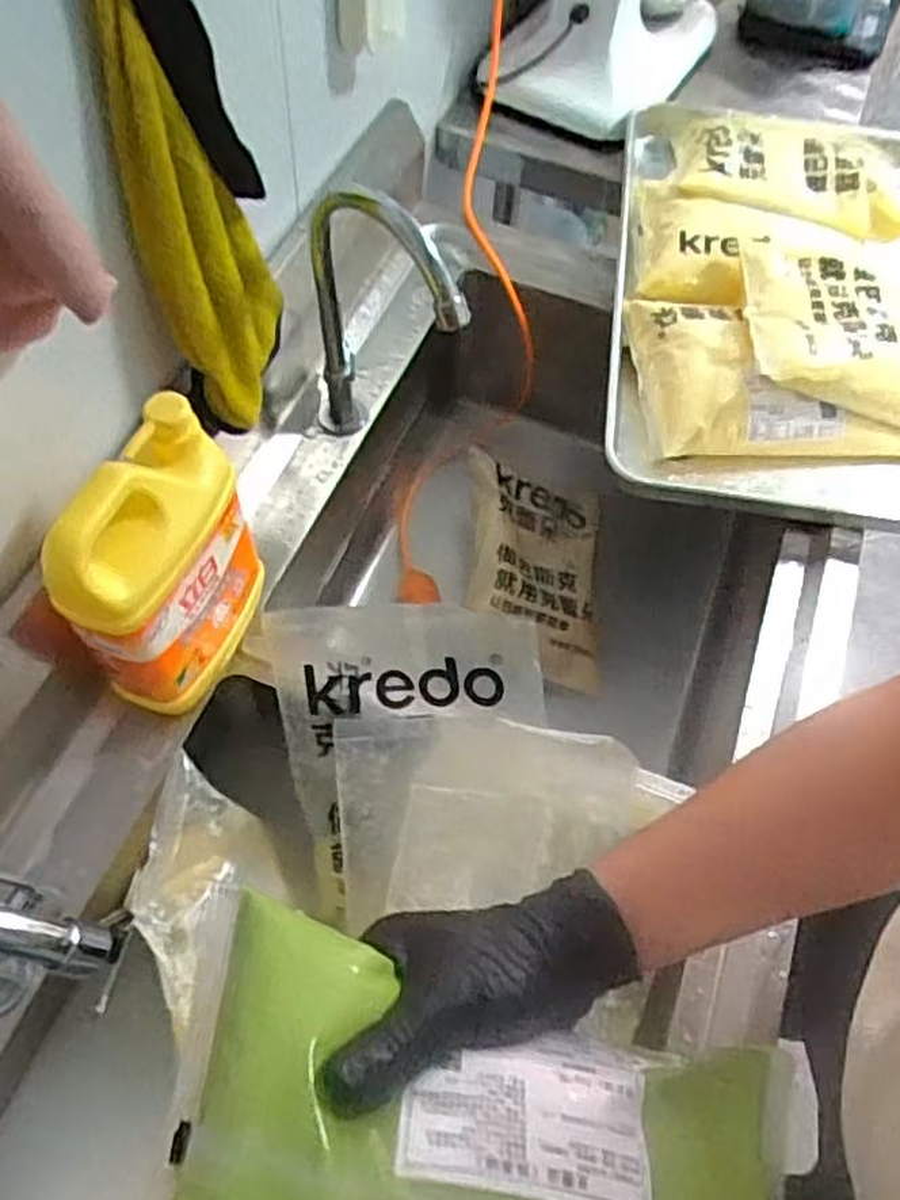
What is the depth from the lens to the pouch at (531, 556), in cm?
94.6
